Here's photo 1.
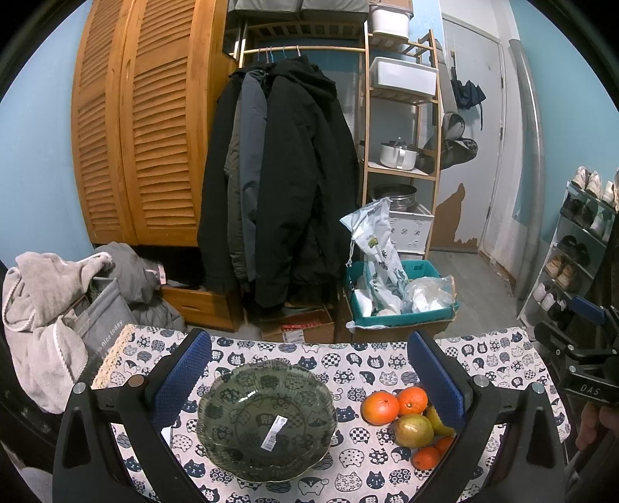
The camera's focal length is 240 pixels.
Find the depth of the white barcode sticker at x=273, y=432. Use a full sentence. The distance from the camera to the white barcode sticker at x=273, y=432 is 34.3cm.
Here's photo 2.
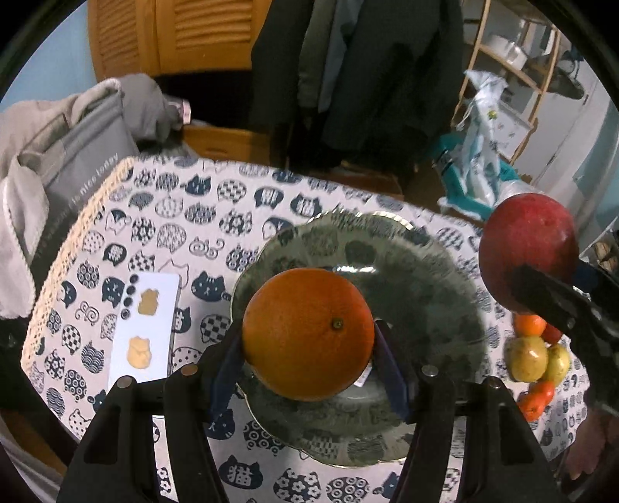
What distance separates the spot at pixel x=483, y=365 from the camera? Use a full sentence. The camera is separated from the spot at pixel x=483, y=365 by 20.0cm.
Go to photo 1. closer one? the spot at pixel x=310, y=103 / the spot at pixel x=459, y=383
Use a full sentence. Checking the spot at pixel x=310, y=103 against the spot at pixel x=459, y=383, the one with less depth is the spot at pixel x=459, y=383.
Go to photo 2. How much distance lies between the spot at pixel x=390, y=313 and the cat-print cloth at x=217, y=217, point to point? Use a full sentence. The cat-print cloth at x=217, y=217 lies at a distance from the spot at pixel x=390, y=313 of about 23.8cm.
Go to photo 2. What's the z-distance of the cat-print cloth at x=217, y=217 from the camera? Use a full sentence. The z-distance from the camera to the cat-print cloth at x=217, y=217 is 28.2cm.
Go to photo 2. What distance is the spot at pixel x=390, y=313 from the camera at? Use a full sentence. From the look of it, the spot at pixel x=390, y=313 is 24.9cm from the camera.
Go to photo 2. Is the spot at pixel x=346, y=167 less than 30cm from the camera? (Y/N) N
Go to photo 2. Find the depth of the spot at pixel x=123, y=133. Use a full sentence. The distance from the camera to the spot at pixel x=123, y=133 is 28.4cm.
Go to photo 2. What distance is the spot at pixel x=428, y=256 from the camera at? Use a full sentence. The spot at pixel x=428, y=256 lies at roughly 24.6cm from the camera.
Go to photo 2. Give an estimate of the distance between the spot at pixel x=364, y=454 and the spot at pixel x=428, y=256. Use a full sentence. The distance from the spot at pixel x=364, y=454 to the spot at pixel x=428, y=256 is 22.2cm.
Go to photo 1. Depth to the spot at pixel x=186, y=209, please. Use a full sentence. From the look of it, the spot at pixel x=186, y=209 is 72.2cm from the camera.
